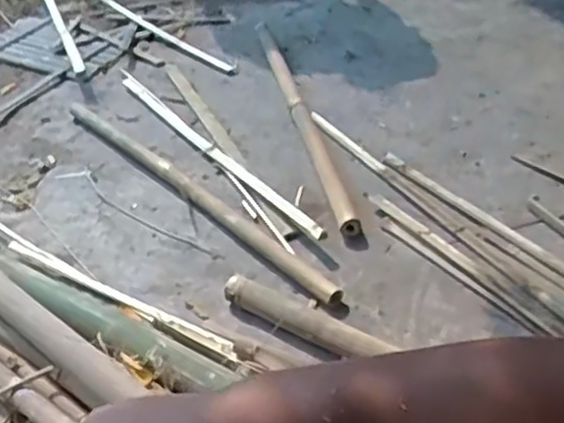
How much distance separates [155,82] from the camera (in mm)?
1947

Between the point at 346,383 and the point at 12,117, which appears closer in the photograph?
the point at 346,383

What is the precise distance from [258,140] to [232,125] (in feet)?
0.246

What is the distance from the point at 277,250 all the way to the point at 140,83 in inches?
33.79

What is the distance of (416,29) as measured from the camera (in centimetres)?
241.8

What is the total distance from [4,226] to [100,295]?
0.328m

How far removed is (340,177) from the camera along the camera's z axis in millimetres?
1450

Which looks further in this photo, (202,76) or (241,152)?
(202,76)

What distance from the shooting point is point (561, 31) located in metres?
2.514

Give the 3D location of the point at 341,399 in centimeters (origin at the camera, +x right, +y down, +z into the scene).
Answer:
(3.1, 9.6, 35.2)

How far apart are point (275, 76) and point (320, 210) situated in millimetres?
616

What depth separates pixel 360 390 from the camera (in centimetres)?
35.8

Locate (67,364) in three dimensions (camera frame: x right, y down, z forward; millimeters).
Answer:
(-310, 221, 1023)

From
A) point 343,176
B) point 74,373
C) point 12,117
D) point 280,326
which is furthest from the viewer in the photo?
point 12,117

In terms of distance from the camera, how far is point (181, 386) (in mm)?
984

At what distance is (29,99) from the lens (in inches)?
76.75

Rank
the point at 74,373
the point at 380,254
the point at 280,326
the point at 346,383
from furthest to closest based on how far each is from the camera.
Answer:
1. the point at 380,254
2. the point at 280,326
3. the point at 74,373
4. the point at 346,383

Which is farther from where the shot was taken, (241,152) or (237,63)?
(237,63)

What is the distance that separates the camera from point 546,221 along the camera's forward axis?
1.366 meters

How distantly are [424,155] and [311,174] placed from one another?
269mm

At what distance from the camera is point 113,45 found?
7.241 feet

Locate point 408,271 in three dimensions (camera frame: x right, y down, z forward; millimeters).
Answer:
(230, 108, 1238)

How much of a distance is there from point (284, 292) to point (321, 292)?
0.225 feet
